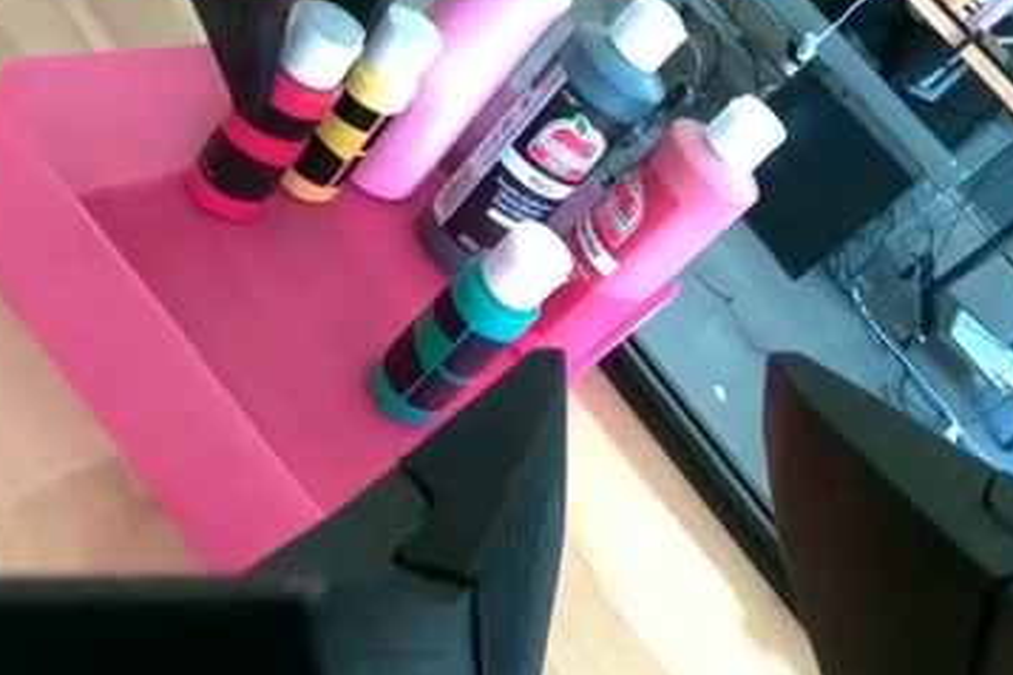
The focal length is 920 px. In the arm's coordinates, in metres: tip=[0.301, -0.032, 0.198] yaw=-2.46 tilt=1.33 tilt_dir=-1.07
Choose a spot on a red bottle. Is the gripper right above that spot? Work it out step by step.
Red bottle: pixel (256, 134)
Spot straight below the gripper: below the picture
Gap right in the picture ≈ -0.050 m
Gap up in the picture ≈ 0.231 m
Picture right, in the arm's axes = (cos(yaw), sin(yaw)) = (cos(-2.46), sin(-2.46)) = (-0.777, -0.630)
Picture up, in the arm's axes = (-sin(yaw), cos(yaw)) = (0.630, -0.777)
Move = gap right × picture right + gap up × picture up = -0.050 × (-0.777, -0.630) + 0.231 × (0.630, -0.777) = (0.184, -0.148) m
Target = tip + move = (0.301, -0.032) + (0.184, -0.148) = (0.485, -0.180) m
Length of the move = √(0.184² + (-0.148)²) = 0.236 m
Lined up (within 0.02 m)? 0.236 ≥ 0.02, so no
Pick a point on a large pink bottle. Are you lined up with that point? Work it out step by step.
Large pink bottle: pixel (475, 26)
Spot straight below the gripper: below the picture
Gap right in the picture ≈ 0.006 m
Gap up in the picture ≈ 0.296 m
Picture right, in the arm's axes = (cos(yaw), sin(yaw)) = (cos(-2.46), sin(-2.46)) = (-0.777, -0.630)
Picture up, in the arm's axes = (-sin(yaw), cos(yaw)) = (0.630, -0.777)
Move = gap right × picture right + gap up × picture up = 0.006 × (-0.777, -0.630) + 0.296 × (0.630, -0.777) = (0.182, -0.234) m
Target = tip + move = (0.301, -0.032) + (0.182, -0.234) = (0.483, -0.266) m
Length of the move = √(0.182² + (-0.234)²) = 0.296 m
Lined up (within 0.02 m)? 0.296 ≥ 0.02, so no
